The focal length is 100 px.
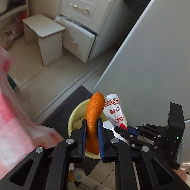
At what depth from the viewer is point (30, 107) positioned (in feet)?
1.605

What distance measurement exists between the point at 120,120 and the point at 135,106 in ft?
0.812

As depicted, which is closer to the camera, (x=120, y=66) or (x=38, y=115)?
(x=120, y=66)

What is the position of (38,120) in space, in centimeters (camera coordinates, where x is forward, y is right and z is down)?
(47.9, -31.0, 13.9)

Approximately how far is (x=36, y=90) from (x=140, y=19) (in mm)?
616

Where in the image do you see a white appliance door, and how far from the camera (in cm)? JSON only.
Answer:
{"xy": [164, 64], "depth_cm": 22.3}

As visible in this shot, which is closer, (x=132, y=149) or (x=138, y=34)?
(x=132, y=149)

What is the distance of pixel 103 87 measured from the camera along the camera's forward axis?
1.529ft

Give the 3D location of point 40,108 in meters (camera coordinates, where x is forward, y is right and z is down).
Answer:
(0.507, -0.312, 0.076)

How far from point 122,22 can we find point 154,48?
48.0 cm

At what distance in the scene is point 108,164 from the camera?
0.481 metres

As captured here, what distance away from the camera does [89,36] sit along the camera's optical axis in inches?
17.82

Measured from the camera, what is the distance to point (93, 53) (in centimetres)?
62.8

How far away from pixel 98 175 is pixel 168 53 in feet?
2.090

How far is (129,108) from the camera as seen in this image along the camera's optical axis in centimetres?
45.5

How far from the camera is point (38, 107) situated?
50.6 cm

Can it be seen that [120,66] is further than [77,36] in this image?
No

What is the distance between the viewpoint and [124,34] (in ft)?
2.515
